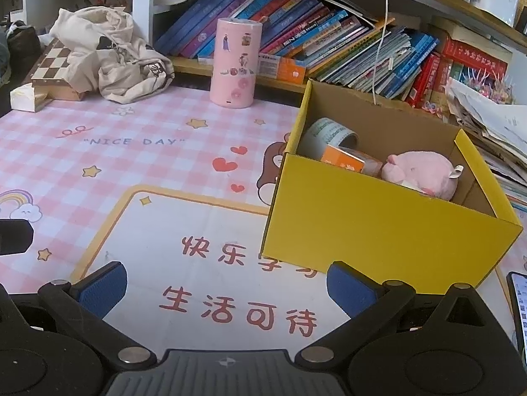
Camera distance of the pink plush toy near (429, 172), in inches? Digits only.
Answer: 12.7
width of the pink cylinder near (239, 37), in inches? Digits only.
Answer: 3.2
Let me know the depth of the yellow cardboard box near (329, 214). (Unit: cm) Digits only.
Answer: 24.8
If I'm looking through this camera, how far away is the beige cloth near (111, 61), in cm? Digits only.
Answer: 55.0
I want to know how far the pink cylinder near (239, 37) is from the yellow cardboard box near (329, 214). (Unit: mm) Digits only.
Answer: 382
